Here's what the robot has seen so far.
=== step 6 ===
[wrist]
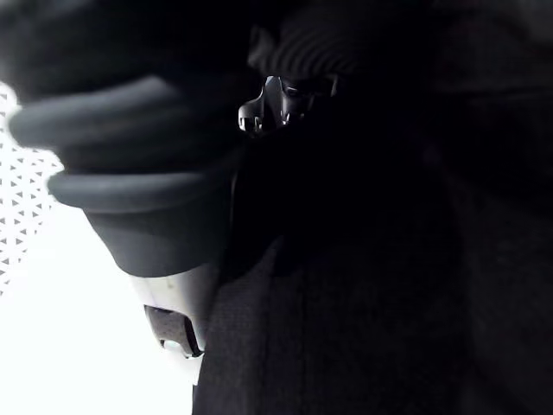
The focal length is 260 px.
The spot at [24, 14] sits 3 cm from the camera.
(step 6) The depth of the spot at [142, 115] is 4 cm.
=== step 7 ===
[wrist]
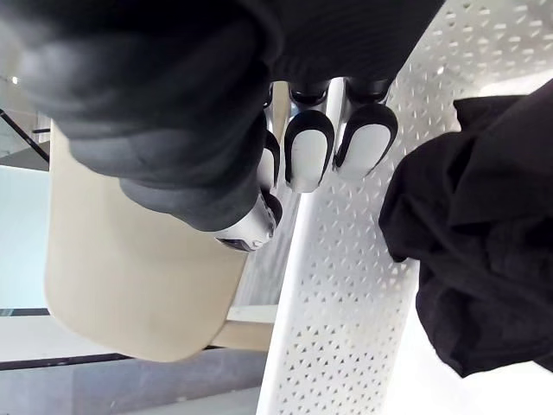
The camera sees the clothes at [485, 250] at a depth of 15 cm.
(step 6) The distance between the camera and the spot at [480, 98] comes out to 7 cm.
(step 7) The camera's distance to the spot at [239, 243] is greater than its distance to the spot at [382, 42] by 3 cm.
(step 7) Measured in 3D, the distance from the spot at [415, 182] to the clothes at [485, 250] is 6 cm.
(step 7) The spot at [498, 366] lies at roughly 16 cm from the camera.
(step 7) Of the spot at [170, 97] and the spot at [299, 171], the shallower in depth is the spot at [170, 97].
